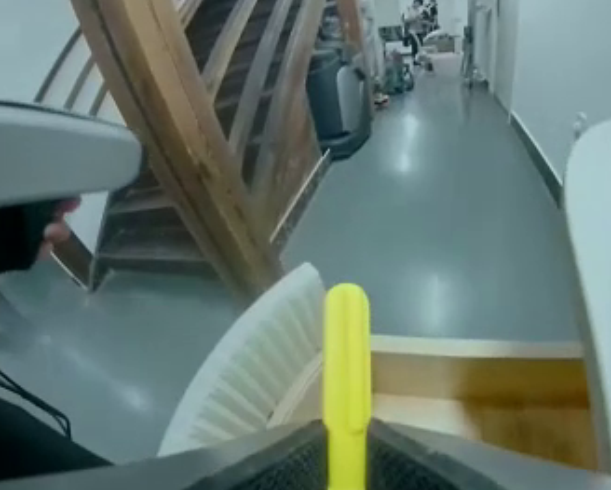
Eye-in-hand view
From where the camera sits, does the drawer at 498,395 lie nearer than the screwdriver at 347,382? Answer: No.
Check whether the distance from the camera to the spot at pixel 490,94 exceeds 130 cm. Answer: Yes.
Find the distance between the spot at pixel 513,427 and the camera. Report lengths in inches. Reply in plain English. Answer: The spot at pixel 513,427 appears at a camera distance of 7.3 in.
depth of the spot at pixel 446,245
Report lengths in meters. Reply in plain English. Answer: The spot at pixel 446,245 is at a depth of 1.064 m.
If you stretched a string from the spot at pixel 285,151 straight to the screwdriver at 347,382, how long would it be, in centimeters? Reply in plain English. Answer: The direct distance between the spot at pixel 285,151 and the screwdriver at 347,382 works out to 134.6 cm.
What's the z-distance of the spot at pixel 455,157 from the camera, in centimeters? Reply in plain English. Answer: Relative to the camera, the spot at pixel 455,157 sits at a depth of 157.3 cm.
